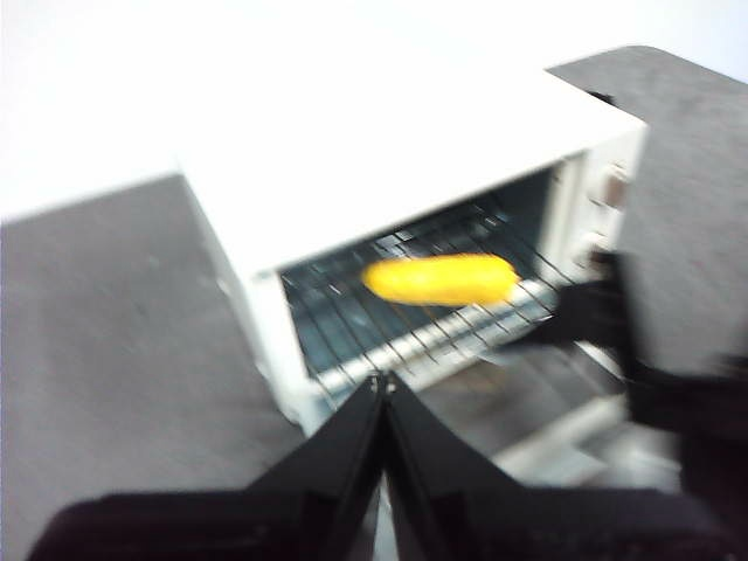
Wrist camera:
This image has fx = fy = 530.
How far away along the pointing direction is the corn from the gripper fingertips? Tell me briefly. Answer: 32.3 cm or so.
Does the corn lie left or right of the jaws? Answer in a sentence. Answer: It's right for the corn.
